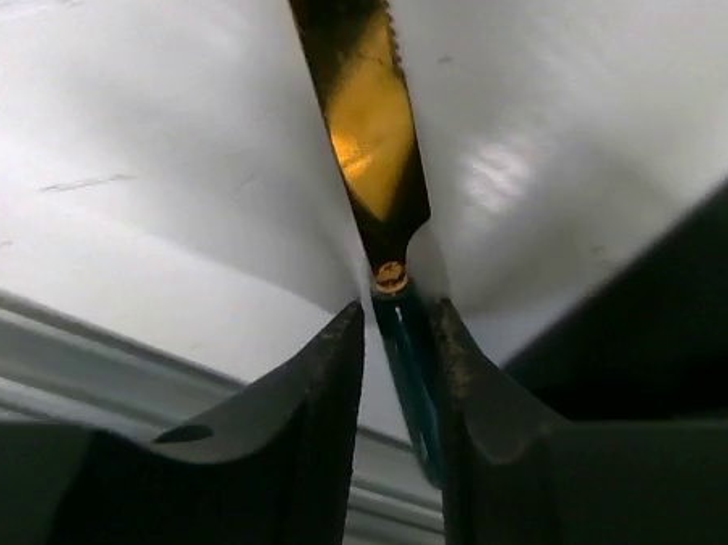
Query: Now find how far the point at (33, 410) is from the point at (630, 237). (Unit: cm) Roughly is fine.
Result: Estimated: 15 cm.
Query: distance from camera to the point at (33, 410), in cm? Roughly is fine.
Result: About 17 cm.
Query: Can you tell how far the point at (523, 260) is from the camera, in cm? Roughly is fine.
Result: Its depth is about 14 cm.
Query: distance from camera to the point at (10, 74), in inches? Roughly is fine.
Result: About 4 in.
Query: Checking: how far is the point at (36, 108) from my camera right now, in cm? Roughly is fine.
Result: I'd say 11 cm.
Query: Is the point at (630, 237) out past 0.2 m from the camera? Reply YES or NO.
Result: NO
